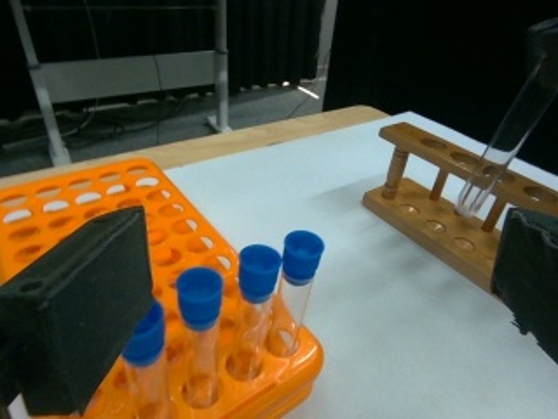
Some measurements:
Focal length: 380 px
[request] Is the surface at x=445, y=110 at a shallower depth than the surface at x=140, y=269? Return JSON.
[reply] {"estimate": false}
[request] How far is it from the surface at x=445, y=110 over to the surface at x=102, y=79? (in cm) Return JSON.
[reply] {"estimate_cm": 130.9}
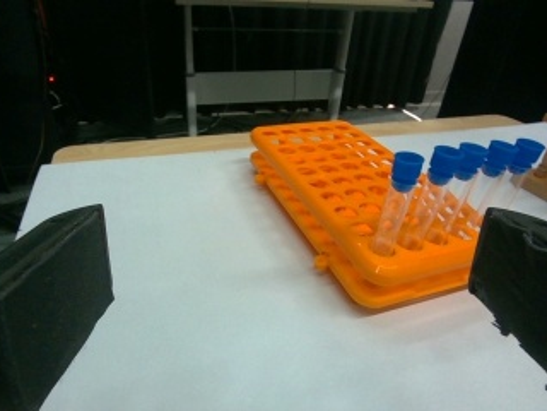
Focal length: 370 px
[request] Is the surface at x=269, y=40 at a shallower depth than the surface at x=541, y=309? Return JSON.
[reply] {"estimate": false}
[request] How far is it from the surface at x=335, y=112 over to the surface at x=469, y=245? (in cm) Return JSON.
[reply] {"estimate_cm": 175.8}
